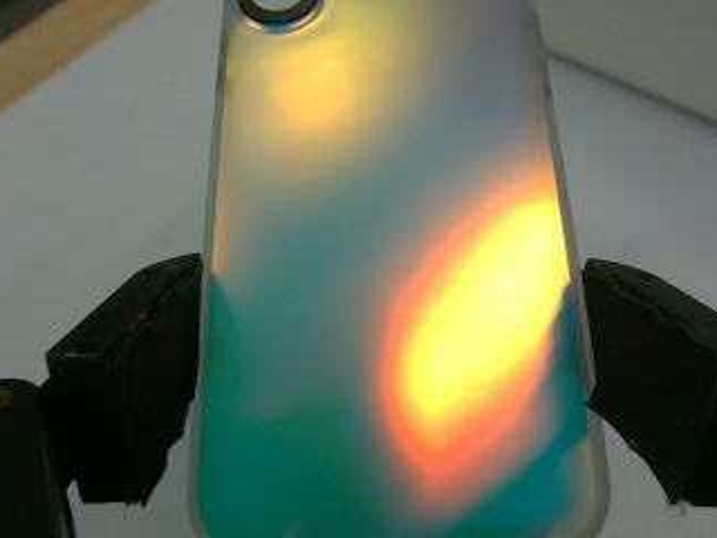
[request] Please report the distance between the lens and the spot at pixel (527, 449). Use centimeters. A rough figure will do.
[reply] 8 cm.
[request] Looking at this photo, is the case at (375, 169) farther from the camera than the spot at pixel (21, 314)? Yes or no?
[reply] No.
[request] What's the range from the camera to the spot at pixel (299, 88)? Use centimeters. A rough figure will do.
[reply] 10 cm.
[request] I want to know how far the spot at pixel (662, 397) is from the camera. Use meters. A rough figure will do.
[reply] 0.07 m.
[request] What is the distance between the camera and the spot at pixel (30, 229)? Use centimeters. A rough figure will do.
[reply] 23 cm.
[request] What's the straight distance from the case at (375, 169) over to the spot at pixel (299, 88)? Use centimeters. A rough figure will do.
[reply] 2 cm.
